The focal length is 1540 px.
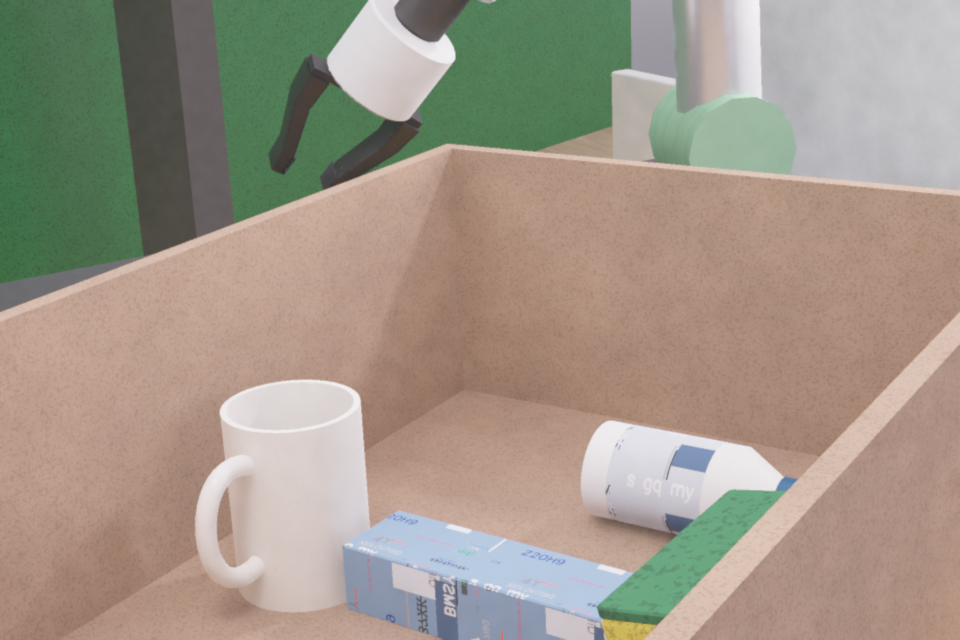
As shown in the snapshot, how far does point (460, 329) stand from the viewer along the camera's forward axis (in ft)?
3.397

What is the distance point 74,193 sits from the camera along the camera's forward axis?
13.708 feet

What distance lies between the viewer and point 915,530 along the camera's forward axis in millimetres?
596

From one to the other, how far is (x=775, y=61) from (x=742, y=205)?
2.333ft

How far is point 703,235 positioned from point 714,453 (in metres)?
0.165

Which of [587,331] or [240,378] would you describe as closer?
[240,378]

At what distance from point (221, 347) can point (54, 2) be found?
3.445 m

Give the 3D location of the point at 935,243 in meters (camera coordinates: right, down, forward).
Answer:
(0.249, -0.042, 0.844)

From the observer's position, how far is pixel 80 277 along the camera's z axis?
4.456 feet

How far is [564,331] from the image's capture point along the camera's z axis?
99.2 cm

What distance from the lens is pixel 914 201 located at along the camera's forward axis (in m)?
0.844

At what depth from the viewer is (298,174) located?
482.5 cm

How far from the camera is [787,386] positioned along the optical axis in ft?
3.014

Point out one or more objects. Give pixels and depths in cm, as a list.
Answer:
- bottle (666,475): 80.8 cm

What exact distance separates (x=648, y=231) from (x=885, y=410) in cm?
39.5

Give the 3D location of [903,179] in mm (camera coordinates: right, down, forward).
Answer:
(397, -132, 1447)

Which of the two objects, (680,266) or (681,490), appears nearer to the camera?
(681,490)

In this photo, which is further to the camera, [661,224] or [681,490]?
[661,224]
